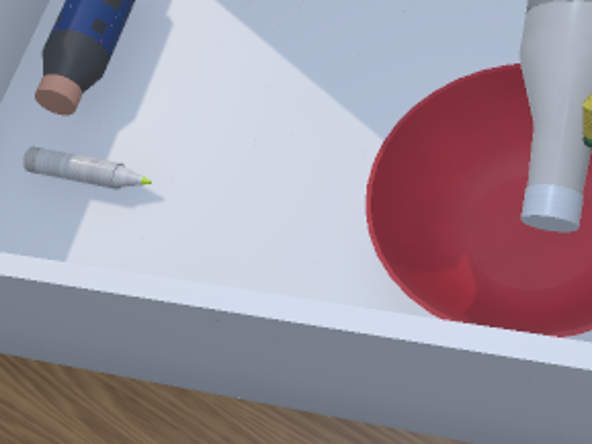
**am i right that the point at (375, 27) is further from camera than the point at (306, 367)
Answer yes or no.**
yes

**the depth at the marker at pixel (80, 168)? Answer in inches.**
around 30.0 inches

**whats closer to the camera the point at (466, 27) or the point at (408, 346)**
the point at (408, 346)

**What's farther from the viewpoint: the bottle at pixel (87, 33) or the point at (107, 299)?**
the bottle at pixel (87, 33)

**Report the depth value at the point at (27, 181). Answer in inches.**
around 31.0 inches

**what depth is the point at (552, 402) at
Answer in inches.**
around 21.8 inches

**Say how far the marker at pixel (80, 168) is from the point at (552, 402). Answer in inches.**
around 13.9 inches

